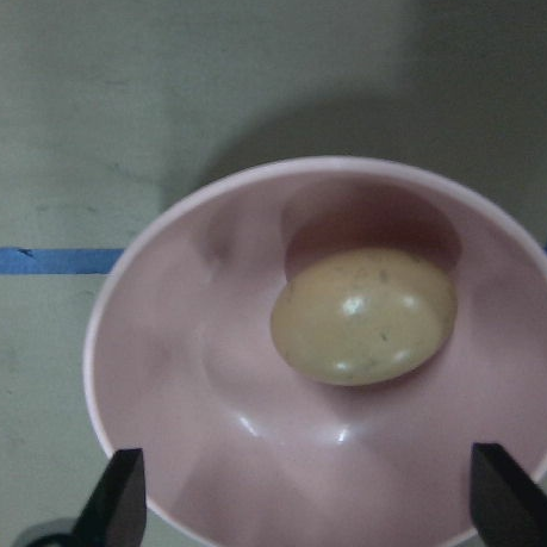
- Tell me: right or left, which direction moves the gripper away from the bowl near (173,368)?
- right
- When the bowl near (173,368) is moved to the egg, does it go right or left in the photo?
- right
